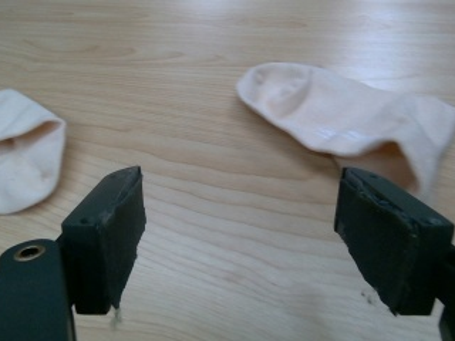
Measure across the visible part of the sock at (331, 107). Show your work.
True span ~ 13.0 cm
Edges: (246, 73), (441, 153)
Apparent span = sqrt((441 - 246)**2 + (153 - 73)**2) = 211 px
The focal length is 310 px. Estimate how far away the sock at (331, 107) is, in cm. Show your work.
Depth = focal length * true span / apparent span = 310 * 13.0 / 211 = 19.1 cm
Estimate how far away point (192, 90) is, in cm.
23.8
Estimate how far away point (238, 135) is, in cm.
20.3
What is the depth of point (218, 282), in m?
0.148
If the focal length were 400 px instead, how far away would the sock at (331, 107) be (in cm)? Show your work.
Depth = focal length * true span / apparent span = 400 * 13.0 / 211 = 24.6 cm
